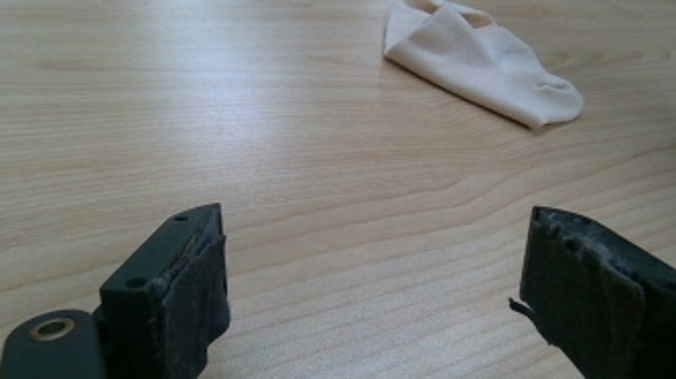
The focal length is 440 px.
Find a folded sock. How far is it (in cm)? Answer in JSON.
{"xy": [478, 59], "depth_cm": 23.1}
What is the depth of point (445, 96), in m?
0.227
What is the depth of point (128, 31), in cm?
20.4
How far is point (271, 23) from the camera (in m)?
0.237
